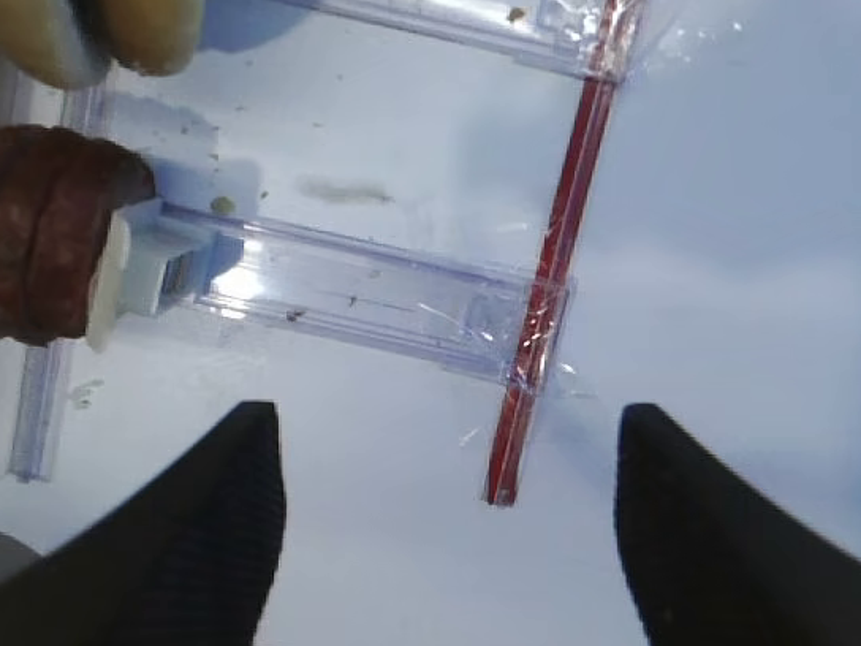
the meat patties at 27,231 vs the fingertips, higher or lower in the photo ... higher
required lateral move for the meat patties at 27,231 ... left
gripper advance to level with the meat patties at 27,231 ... 10 cm
